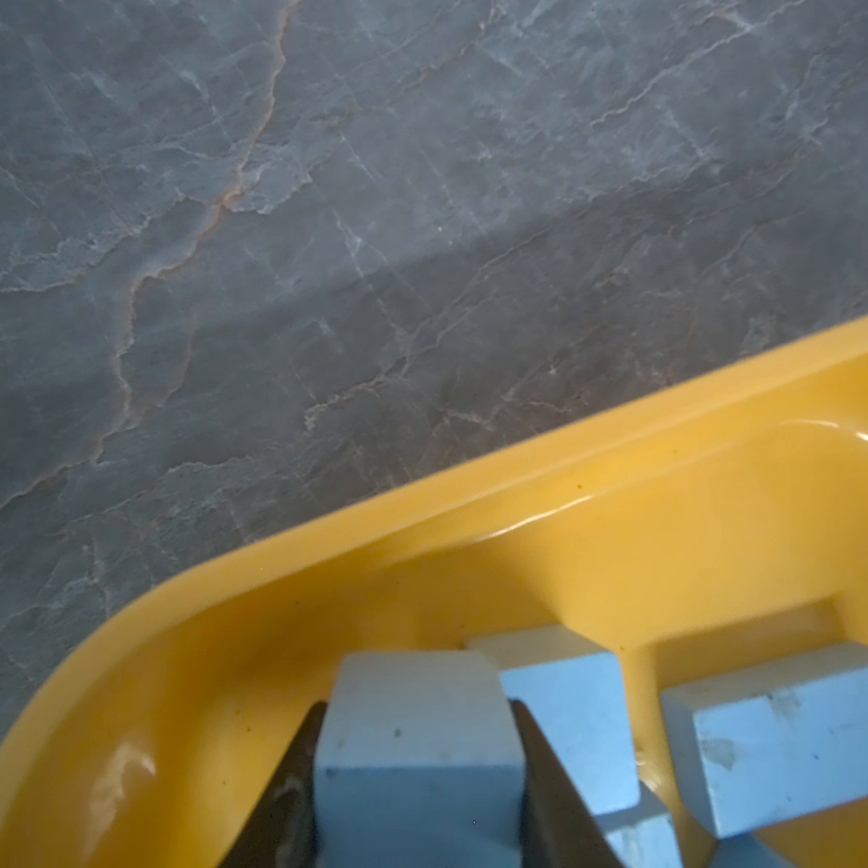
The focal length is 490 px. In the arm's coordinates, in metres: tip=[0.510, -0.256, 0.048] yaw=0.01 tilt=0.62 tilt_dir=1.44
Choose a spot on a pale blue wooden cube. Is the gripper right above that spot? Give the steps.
Pale blue wooden cube: pixel (417, 751)
Spot straight below the gripper: (416, 712)
Error right in the image ≈ -0.003 m
Error up in the image ≈ 0.004 m
Image right, in the arm's axes = (cos(yaw), sin(yaw)) = (cos(0.01), sin(0.01)) = (1.000, 0.010)
Image up, in the arm's axes = (-sin(yaw), cos(yaw)) = (-0.010, 1.000)
Move = error right × image right + error up × image up = -0.003 × (1.000, 0.010) + 0.004 × (-0.010, 1.000) = (-0.003, 0.004) m
New position = tip + move = (0.510, -0.256) + (-0.003, 0.004) = (0.507, -0.252) m
Length of the move = √((-0.003)² + 0.004²) = 0.005 m
Lined up (within 0.02 m)? 0.005 < 0.02, so yes
